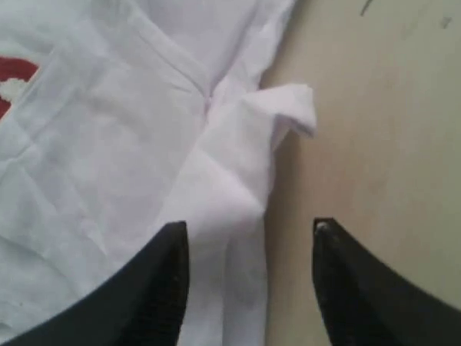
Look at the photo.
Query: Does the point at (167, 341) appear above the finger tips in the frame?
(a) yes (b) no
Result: (b)
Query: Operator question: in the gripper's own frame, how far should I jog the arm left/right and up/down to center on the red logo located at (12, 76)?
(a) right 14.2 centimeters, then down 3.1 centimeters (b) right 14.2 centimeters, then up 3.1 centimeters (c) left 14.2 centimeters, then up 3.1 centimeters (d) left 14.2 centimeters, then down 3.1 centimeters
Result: (c)
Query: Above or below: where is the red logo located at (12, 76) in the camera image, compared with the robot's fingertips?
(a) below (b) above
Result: (b)
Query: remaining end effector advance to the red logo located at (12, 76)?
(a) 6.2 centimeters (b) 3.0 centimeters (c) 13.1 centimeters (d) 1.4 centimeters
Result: (c)
